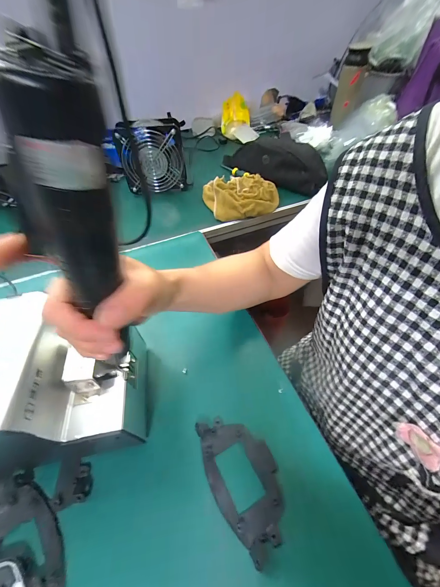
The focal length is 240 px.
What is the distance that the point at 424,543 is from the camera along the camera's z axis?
288 mm

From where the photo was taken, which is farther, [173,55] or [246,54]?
[246,54]

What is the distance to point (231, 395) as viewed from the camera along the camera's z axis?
316mm

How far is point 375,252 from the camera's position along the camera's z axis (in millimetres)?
220

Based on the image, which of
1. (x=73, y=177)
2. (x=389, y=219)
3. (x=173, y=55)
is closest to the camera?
(x=73, y=177)

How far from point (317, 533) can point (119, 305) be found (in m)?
0.274

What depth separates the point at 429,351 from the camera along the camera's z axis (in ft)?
0.642

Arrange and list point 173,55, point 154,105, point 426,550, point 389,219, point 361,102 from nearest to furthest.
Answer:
point 389,219, point 426,550, point 173,55, point 361,102, point 154,105

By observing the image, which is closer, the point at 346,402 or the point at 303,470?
the point at 303,470

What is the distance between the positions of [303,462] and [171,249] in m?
0.403

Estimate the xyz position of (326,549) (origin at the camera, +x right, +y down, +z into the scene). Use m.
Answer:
(0.096, 0.230, 0.215)

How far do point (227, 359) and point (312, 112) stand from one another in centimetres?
97.3

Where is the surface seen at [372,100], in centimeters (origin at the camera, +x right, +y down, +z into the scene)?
(47.2, -59.8, 74.2)

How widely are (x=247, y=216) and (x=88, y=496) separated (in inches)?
20.19

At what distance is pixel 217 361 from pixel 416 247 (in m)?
0.252

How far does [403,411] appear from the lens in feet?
0.743

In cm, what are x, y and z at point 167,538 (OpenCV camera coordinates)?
(-5.0, 23.5, 23.0)

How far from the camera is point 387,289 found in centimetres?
21.6

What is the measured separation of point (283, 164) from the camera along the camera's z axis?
1.975 feet

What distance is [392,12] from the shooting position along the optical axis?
28.07 inches

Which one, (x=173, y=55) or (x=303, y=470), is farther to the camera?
(x=173, y=55)

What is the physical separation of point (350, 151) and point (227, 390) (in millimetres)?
306

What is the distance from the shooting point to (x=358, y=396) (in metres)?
0.264
